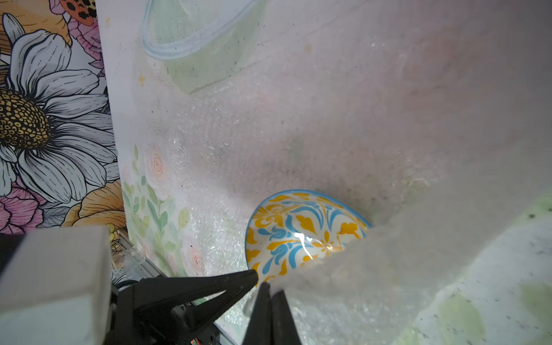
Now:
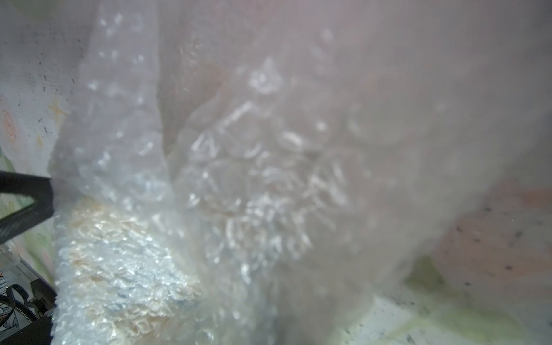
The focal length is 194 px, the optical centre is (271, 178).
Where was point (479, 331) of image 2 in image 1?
out of view
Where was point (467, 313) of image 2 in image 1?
out of view
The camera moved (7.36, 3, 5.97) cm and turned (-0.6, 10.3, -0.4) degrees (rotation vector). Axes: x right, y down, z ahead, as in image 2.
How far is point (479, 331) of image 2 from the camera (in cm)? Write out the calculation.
Match in image 1: out of view, so can't triangulate
Depth ≈ 8.2 cm
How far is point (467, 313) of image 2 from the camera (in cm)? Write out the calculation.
Match in image 1: out of view, so can't triangulate
Depth ≈ 8.3 cm
